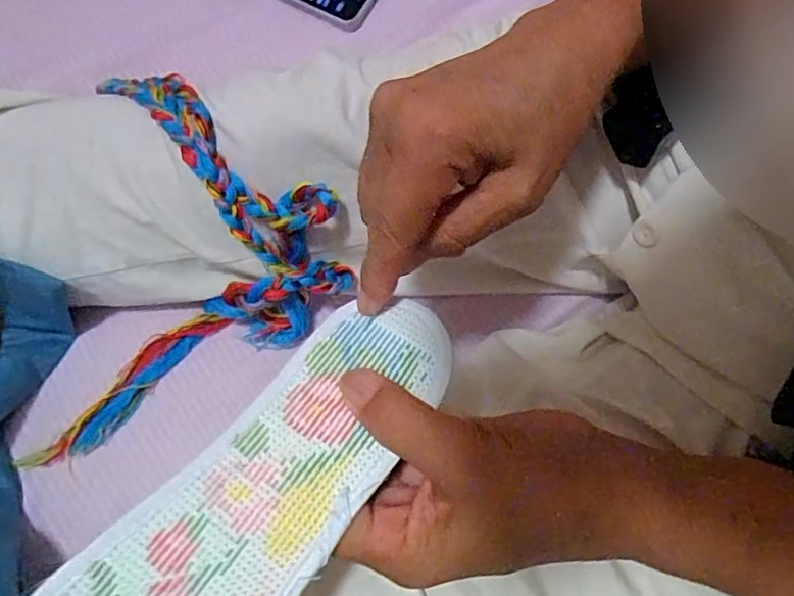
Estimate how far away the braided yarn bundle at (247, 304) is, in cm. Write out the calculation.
Opposite edges: (104, 81), (102, 446)
Physical size ≈ 21.2 cm
Size in the image = √((104 - 102)² + (446 - 81)²) = 365 px
Focal length ≈ 580 px
Depth = focal length · physical size / size in the image = 580 · 21.2 / 365 = 33.7 cm
